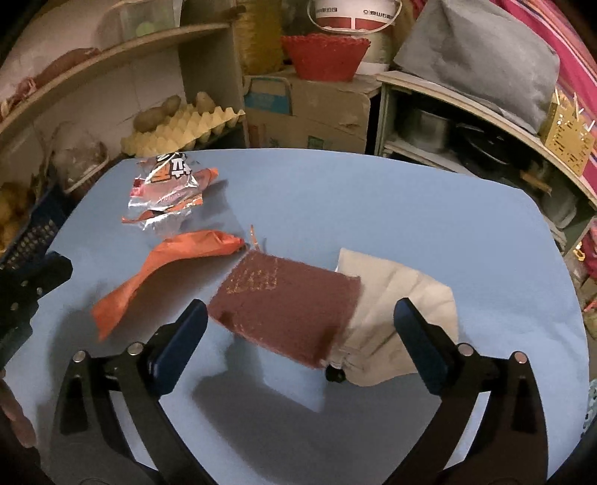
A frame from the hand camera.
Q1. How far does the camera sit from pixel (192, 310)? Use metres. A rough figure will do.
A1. 0.09

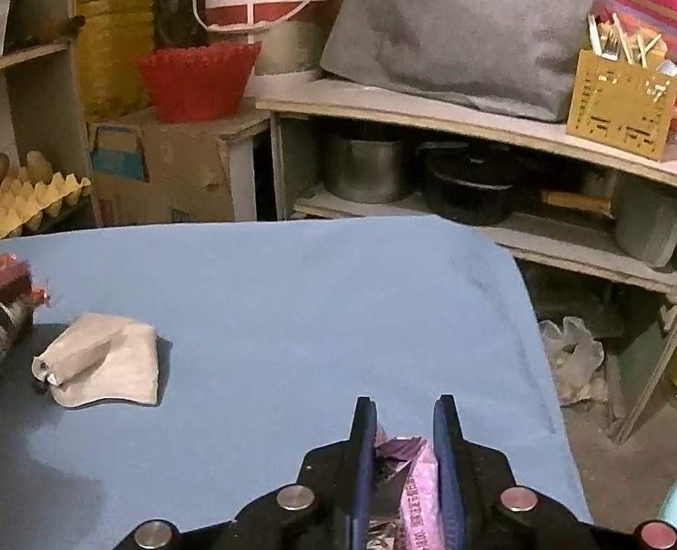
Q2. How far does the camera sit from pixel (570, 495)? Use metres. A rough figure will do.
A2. 0.20

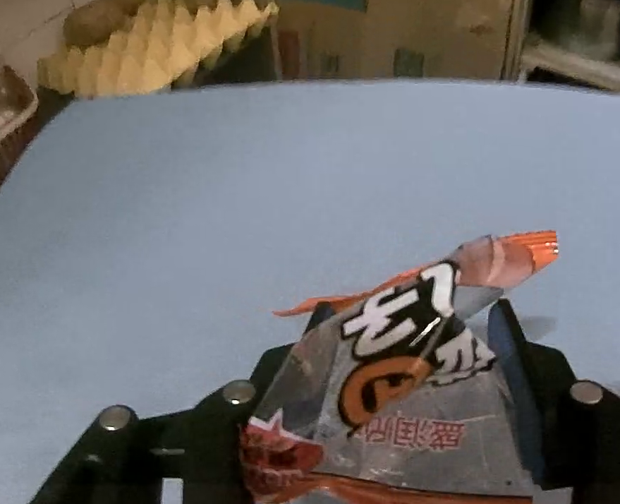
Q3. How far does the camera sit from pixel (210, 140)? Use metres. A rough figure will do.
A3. 0.28

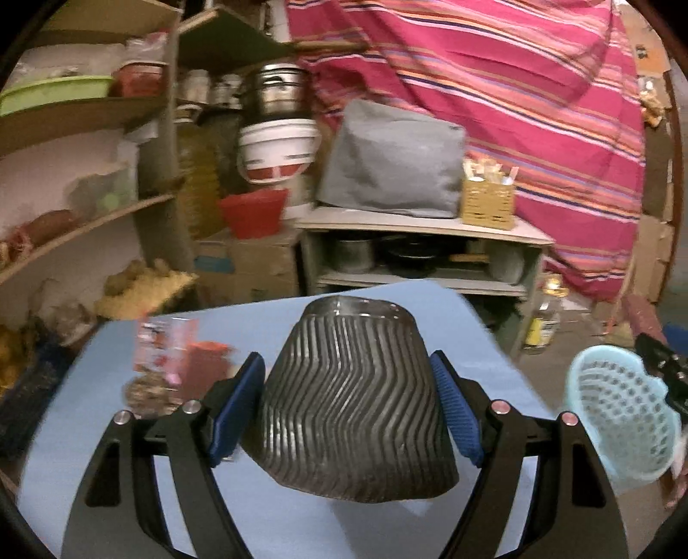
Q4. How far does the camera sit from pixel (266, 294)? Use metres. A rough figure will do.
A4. 0.72

